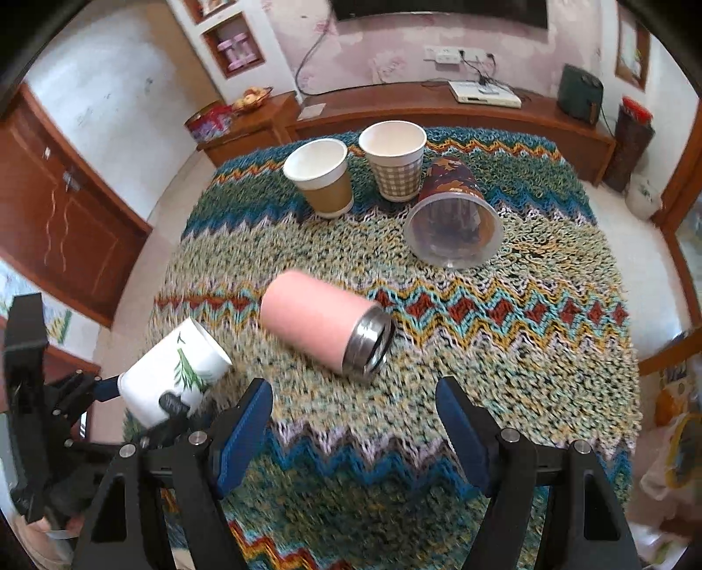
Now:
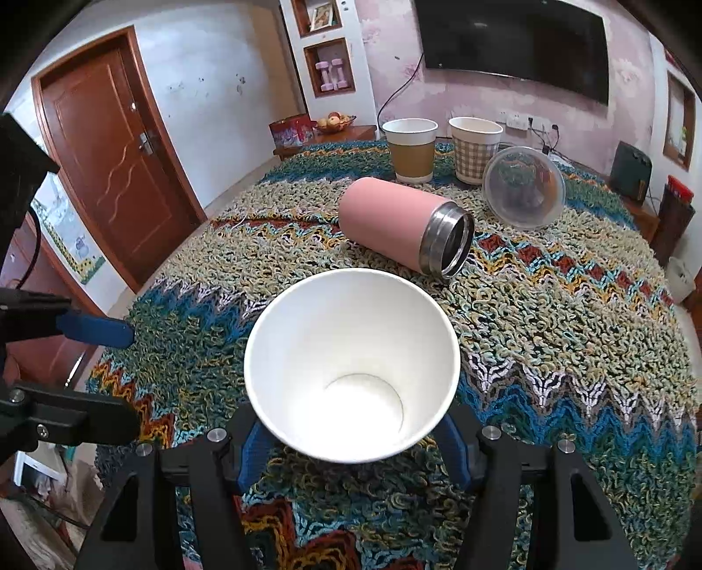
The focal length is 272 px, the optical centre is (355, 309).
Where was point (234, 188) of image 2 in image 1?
[169, 189]
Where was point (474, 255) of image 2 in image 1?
[403, 327]
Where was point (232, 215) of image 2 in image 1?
[170, 290]
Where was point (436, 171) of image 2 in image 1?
[357, 189]
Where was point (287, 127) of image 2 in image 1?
[203, 122]
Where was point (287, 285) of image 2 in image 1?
hidden
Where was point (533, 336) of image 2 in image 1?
hidden
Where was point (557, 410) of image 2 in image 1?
hidden
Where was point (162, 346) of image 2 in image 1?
hidden
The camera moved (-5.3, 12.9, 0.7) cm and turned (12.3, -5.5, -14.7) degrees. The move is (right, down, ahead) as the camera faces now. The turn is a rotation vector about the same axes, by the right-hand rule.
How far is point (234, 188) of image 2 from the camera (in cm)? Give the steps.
Match in image 1: (169, 189)
Lens distortion: too large to triangulate
Depth ≈ 217.4 cm
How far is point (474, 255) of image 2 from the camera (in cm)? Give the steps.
Match in image 1: (403, 327)
Lens distortion: too large to triangulate
Depth ≈ 22.4 cm
